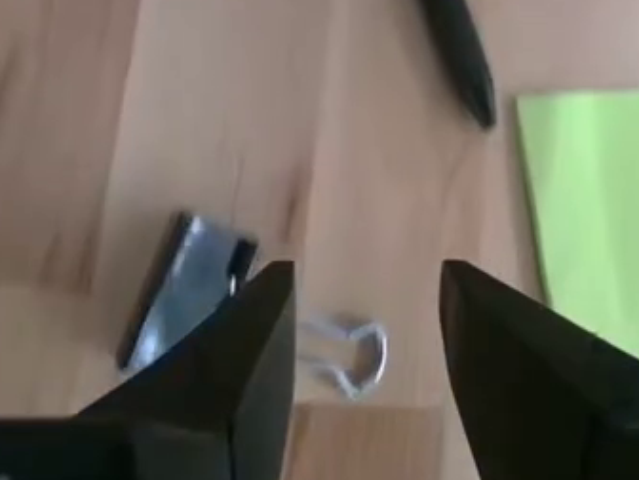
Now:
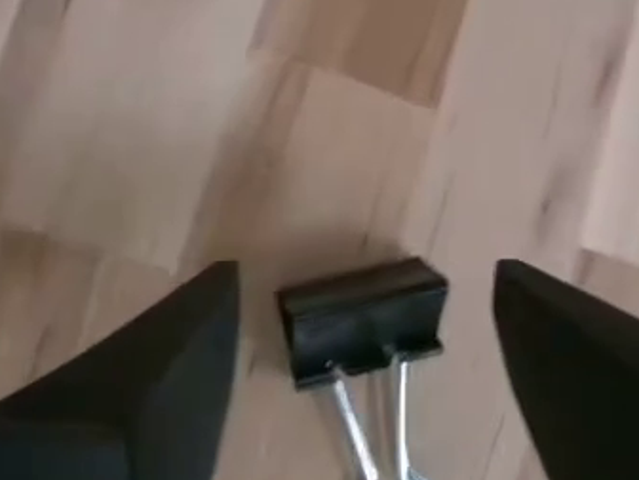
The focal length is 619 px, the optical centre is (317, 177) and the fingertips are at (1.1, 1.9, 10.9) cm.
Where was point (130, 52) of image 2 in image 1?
out of view
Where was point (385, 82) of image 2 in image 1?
[21, 276]
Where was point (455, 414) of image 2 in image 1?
out of view
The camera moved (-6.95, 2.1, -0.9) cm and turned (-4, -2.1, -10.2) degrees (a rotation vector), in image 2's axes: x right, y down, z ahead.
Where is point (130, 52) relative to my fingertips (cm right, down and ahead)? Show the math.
In image 1: out of view, so can't triangulate
Depth by eye ≈ 11.9 cm
Right of the camera = (x - centre x) × depth / focal length = (130 - 317) × 11.9 / 619 = -3.6 cm
Down from the camera = (y - centre y) × depth / focal length = (52 - 177) × 11.9 / 619 = -2.4 cm
Offset = (right, down, depth) - fingertips = (-3.6, -2.4, 11.9) - (1.1, 1.9, 10.9) = (-4.7, -4.3, 1.0) cm
If I closed now, would that point be between the fingertips? no
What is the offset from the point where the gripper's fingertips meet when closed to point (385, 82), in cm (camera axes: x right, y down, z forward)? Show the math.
In image 1: (21, 276)
Lens distortion: small
With the camera's turn undone = (21, 276) rotated by (4, 2.1, 10.2) degrees = (41, 180)
Shift in x = 41 - 385 = -344 px
Pixels from centre = 41 - 317 = -276 px
Depth = (focal length × move right - pixels from centre × move ahead) / shift = (619 × (-6.95) - (-276) × (-0.9)) / (-344) = (-4302.05 - 248.4) / (-344) = -4550.45 / (-344) = 13.2 cm
Right of the camera = (x - centre x) × depth / focal length = (385 - 317) × 13.2 / 619 = 1.5 cm
Down from the camera = (y - centre y) × depth / focal length = (82 - 177) × 13.2 / 619 = -2.0 cm
Offset = (right, down, depth) - fingertips = (1.5, -2.0, 13.2) - (1.1, 1.9, 10.9) = (0.4, -3.9, 2.3) cm
If I closed now, would that point be between the fingertips? no
